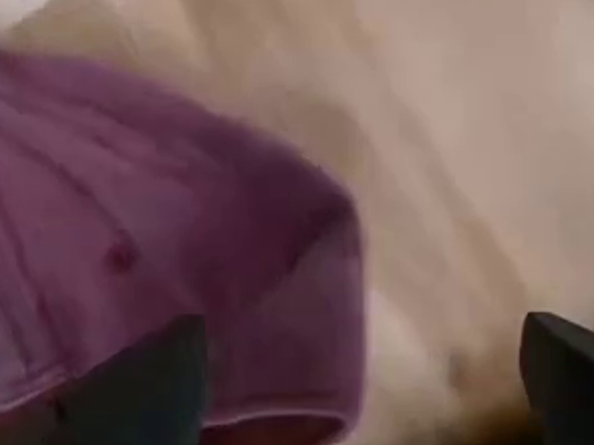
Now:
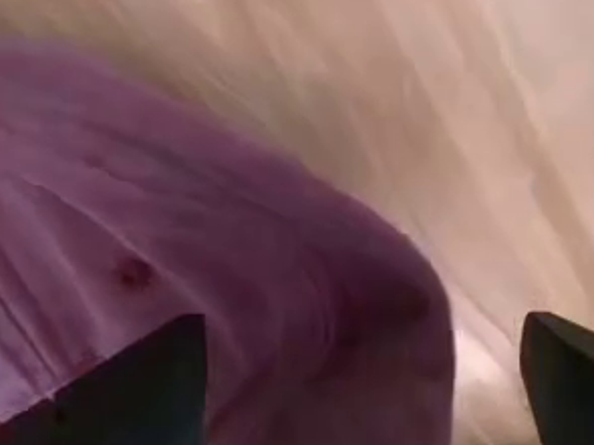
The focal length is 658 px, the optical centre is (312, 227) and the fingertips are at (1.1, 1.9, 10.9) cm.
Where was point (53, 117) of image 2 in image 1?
[76, 105]
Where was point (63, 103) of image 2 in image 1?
[85, 94]
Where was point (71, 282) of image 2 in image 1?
[71, 268]
